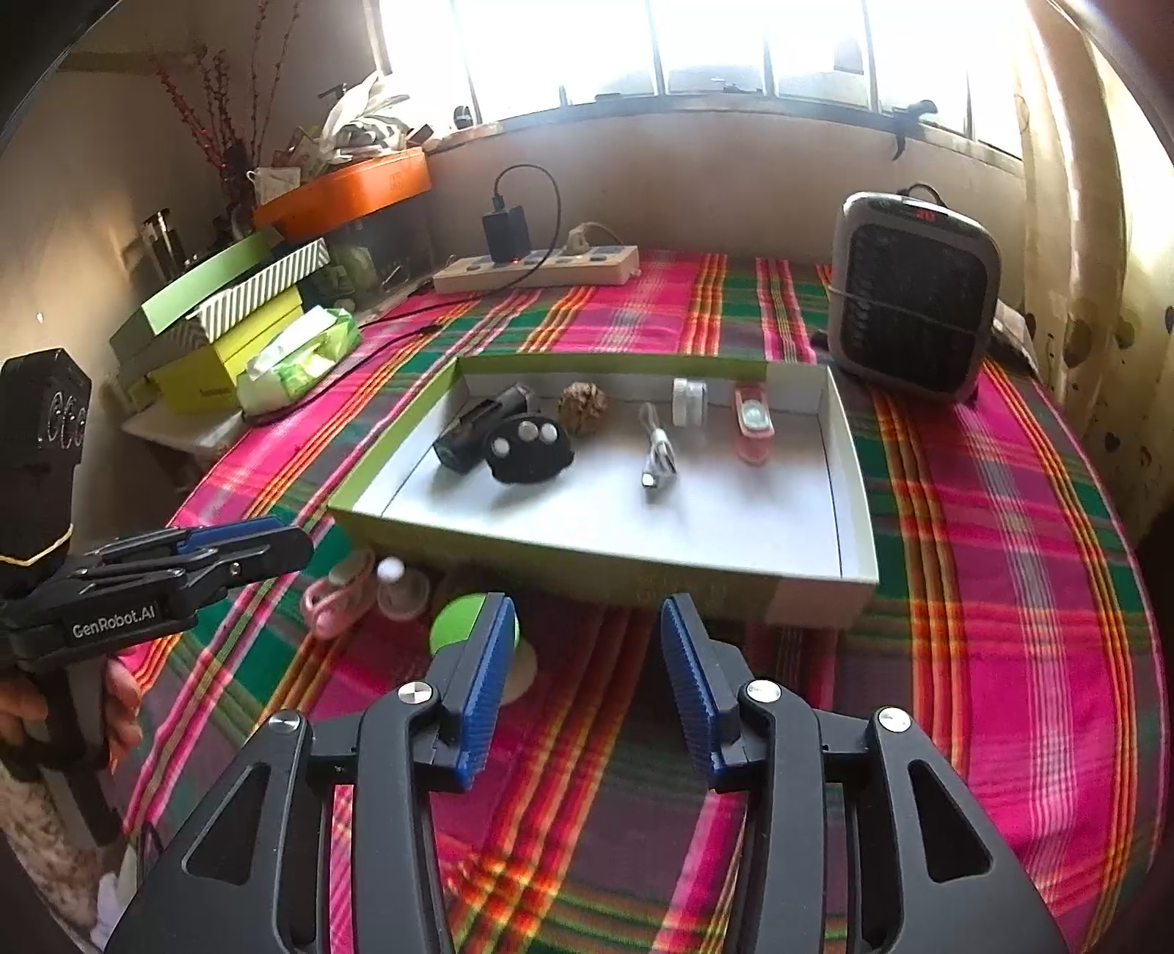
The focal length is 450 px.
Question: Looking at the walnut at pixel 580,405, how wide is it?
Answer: About 2.7 centimetres across.

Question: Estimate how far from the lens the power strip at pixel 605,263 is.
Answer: Around 43.4 centimetres.

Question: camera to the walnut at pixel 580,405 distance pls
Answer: It's 24.7 centimetres away.

